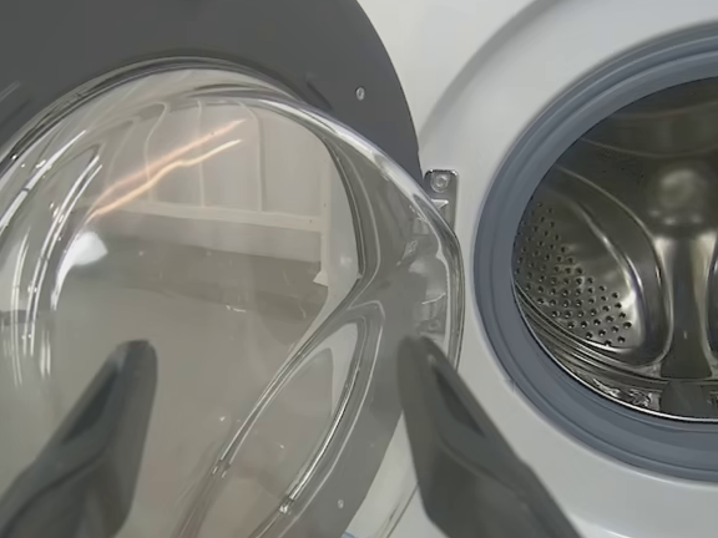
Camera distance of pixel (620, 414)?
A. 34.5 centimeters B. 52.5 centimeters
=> B
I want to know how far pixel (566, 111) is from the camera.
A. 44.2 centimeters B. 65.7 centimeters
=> A
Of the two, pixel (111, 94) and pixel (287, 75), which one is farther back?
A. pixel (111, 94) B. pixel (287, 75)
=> B
